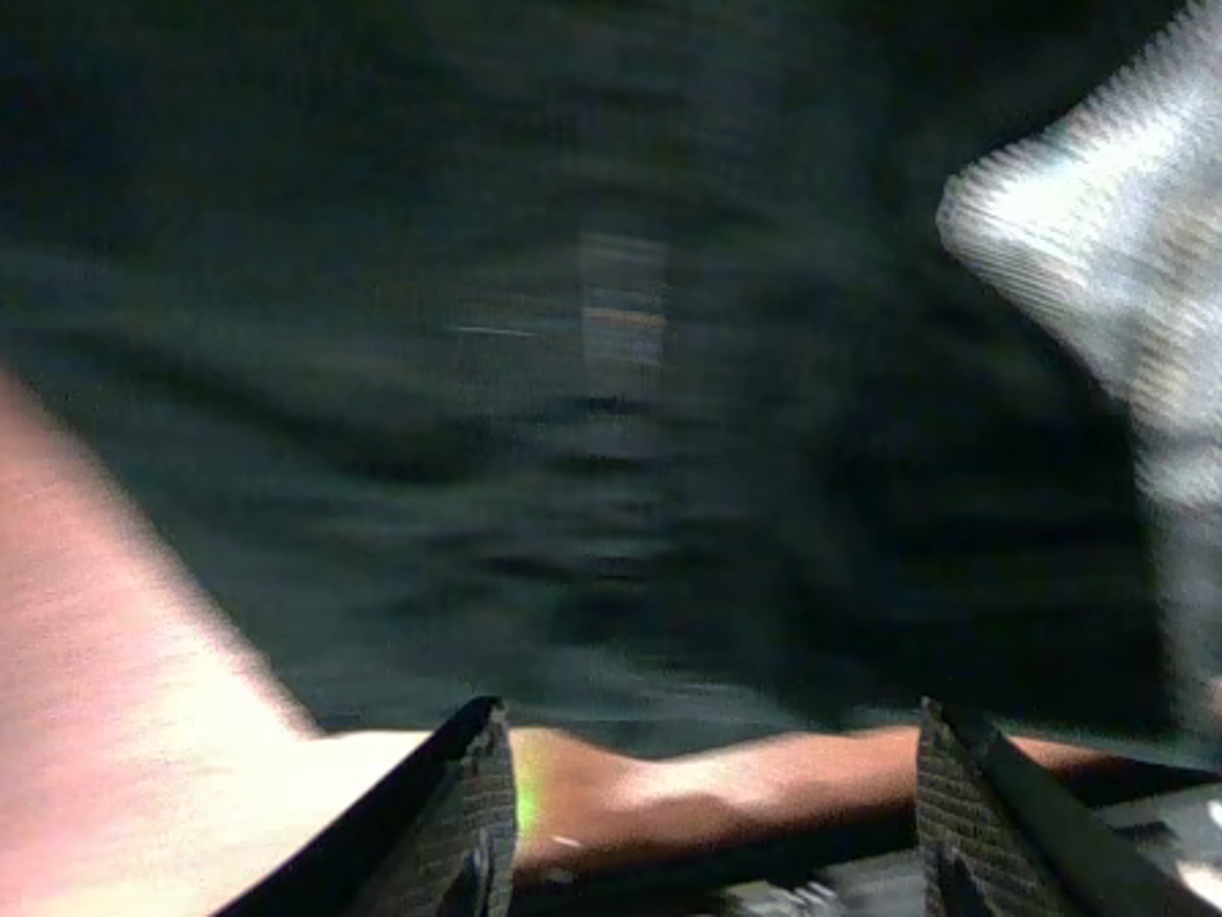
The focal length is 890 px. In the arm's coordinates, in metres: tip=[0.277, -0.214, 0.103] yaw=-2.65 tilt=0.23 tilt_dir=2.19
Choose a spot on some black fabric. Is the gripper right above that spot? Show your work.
Black fabric: pixel (421, 225)
Going straight down, the gripper lands at: (707, 239)
Error right in the picture ≈ -0.059 m
Error up in the picture ≈ 0.003 m
Picture right, in the arm's axes = (cos(yaw), sin(yaw)) = (cos(-2.65), sin(-2.65)) = (-0.882, -0.472)
Picture up, in the arm's axes = (-sin(yaw), cos(yaw)) = (0.472, -0.882)
Move = error right × picture right + error up × picture up = -0.059 × (-0.882, -0.472) + 0.003 × (0.472, -0.882) = (0.053, 0.025) m
New position = tip + move = (0.277, -0.214) + (0.053, 0.025) = (0.330, -0.189) m
Length of the move = √(0.053² + 0.025²) = 0.059 m
Lined up (within 0.02 m)? 0.059 ≥ 0.02, so no
